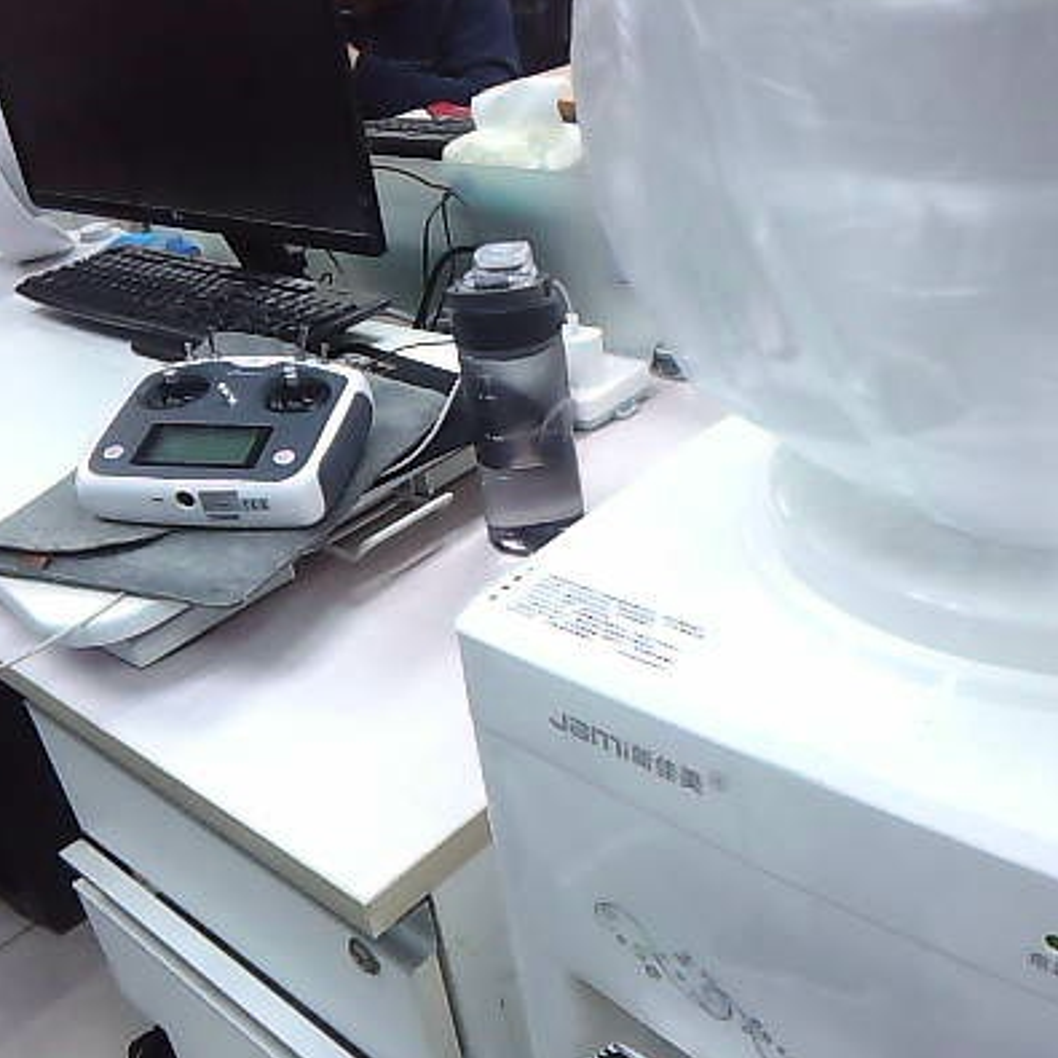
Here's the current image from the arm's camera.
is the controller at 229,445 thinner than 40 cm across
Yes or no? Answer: yes
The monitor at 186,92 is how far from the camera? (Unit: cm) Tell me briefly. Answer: From where the picture was taken, the monitor at 186,92 is about 105.9 cm away.
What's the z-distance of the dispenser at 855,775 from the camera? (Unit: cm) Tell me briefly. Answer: From the lens, the dispenser at 855,775 is about 31.8 cm away.
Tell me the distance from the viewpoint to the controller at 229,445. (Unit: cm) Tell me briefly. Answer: The depth of the controller at 229,445 is 78.7 cm.
